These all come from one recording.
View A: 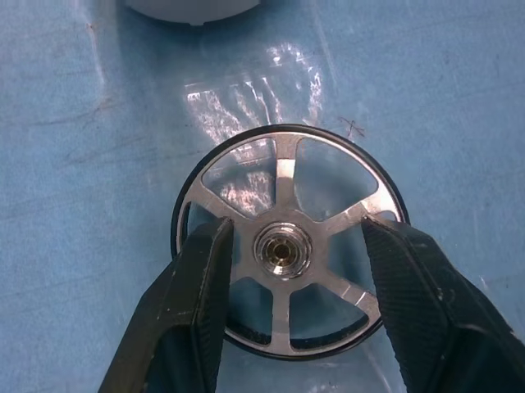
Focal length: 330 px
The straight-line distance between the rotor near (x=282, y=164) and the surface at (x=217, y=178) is 3.4 centimetres.
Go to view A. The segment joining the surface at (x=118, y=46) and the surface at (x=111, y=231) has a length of 8.4 centimetres.
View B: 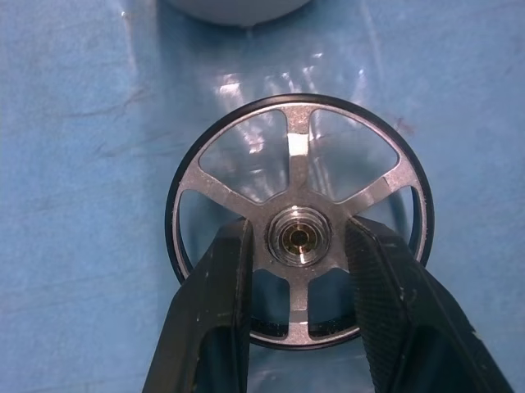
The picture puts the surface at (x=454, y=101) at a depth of 12.3 centimetres.
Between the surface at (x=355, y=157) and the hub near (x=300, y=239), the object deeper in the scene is the surface at (x=355, y=157).
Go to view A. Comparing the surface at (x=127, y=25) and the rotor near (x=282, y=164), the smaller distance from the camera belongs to the rotor near (x=282, y=164).
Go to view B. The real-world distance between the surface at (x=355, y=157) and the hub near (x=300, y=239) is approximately 4.3 centimetres.
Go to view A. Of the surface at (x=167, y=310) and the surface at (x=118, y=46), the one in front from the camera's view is the surface at (x=167, y=310).
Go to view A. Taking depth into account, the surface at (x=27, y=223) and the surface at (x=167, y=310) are 11.2 centimetres apart.
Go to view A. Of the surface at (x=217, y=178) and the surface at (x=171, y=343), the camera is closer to the surface at (x=171, y=343).
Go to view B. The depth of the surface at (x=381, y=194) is 10.3 centimetres.
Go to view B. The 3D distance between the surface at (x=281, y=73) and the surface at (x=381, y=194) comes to 6.5 centimetres.
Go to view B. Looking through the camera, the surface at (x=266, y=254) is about 10.1 centimetres away.
